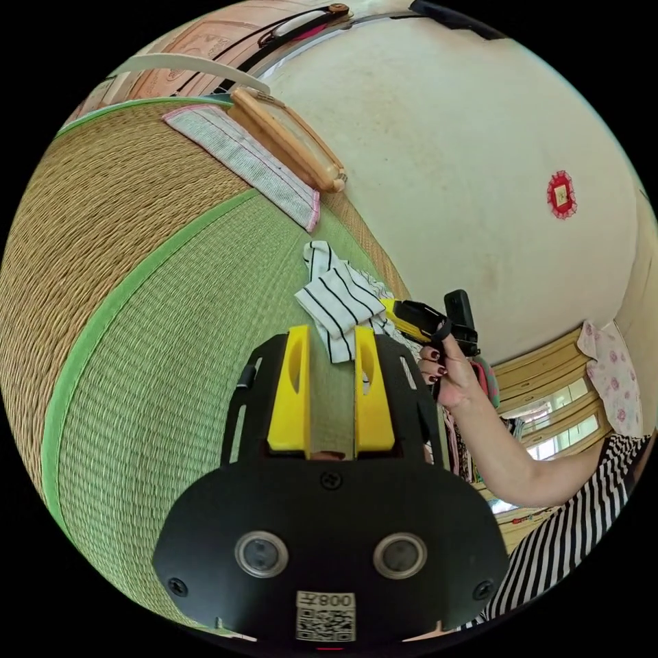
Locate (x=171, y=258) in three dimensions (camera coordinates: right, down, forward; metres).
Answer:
(-0.168, -0.080, 0.152)

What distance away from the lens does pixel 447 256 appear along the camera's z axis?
1.06 m

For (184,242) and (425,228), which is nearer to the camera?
(184,242)

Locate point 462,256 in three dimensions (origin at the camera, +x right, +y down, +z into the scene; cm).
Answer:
(86.4, -51.3, 103.0)

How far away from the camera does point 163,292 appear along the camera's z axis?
0.464 feet

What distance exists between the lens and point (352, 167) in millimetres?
742

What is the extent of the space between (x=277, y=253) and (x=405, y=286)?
1.22m

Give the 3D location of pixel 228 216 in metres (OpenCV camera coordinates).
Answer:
(-0.152, -0.175, 0.232)

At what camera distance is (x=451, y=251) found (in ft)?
3.36

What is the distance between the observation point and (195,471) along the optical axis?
111mm

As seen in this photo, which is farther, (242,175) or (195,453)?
(242,175)

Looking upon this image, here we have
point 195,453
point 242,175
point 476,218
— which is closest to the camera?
point 195,453

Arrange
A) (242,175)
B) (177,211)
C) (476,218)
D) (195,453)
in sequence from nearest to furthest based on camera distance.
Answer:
(195,453), (177,211), (242,175), (476,218)

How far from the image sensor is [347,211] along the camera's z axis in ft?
2.60

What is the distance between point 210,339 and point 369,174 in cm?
104.7

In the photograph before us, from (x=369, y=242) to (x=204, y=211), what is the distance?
2.757 ft

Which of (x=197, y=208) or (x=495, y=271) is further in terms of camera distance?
(x=495, y=271)

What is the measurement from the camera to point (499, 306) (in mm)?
1285

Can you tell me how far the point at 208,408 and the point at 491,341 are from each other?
2461 millimetres

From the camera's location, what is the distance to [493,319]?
1428 mm

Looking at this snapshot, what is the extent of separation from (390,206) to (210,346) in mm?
1101

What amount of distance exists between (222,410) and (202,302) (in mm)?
110

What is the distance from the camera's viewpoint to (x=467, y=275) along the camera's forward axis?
1135 millimetres
